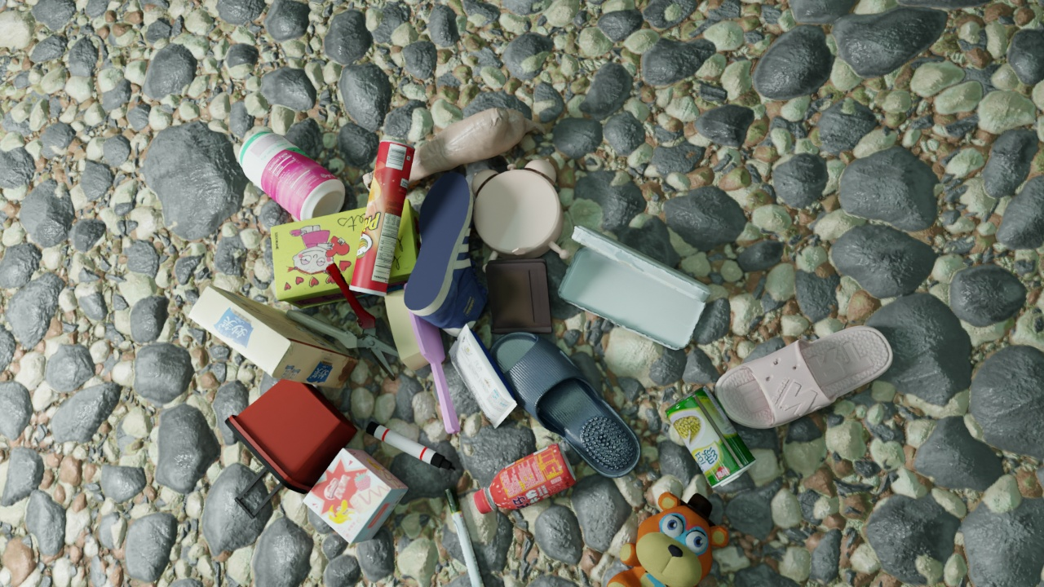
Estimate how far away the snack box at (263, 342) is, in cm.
105.5
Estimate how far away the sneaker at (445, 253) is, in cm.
109.3
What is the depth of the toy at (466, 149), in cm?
114.2
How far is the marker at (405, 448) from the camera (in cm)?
108.1
